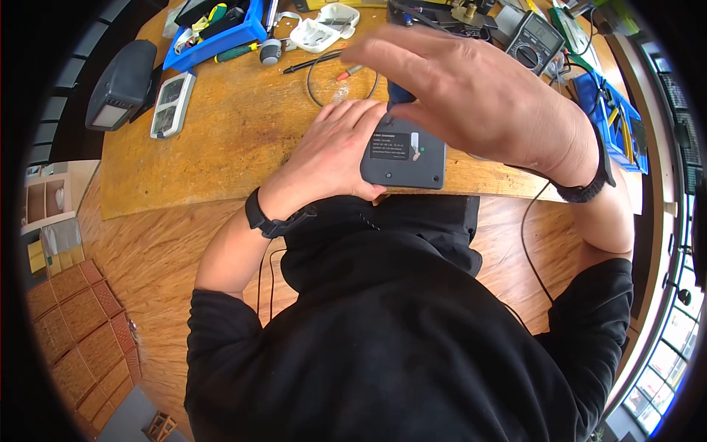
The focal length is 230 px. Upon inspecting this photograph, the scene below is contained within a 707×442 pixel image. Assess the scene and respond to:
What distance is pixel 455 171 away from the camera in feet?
1.078

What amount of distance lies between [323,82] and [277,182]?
0.195 metres

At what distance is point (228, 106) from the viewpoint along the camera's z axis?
0.301m

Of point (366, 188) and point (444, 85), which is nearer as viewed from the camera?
point (444, 85)

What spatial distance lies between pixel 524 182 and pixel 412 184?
228 millimetres

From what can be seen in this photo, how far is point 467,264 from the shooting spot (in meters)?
0.470

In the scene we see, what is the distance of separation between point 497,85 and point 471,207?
0.432 metres

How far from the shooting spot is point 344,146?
0.243m

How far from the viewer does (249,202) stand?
0.838 ft

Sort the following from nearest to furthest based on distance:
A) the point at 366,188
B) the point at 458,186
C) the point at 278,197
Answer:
the point at 278,197
the point at 366,188
the point at 458,186

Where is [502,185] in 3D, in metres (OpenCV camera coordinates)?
(0.235, -0.087, 0.334)

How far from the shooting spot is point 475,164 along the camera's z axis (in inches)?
12.85

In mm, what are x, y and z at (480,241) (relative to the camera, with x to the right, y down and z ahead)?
(652, 29, 1188)

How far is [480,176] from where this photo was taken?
1.086 feet

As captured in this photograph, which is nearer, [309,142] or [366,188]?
[309,142]

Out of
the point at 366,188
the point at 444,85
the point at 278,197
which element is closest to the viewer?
the point at 444,85

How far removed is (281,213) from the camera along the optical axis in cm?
25.2

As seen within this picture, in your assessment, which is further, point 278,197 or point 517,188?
point 517,188

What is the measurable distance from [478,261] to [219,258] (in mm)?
510

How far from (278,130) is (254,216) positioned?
160 mm

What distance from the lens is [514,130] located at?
0.098 metres

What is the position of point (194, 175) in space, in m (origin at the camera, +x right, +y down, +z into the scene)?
(-0.329, -0.116, 0.325)

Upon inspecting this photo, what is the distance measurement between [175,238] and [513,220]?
7.514 ft
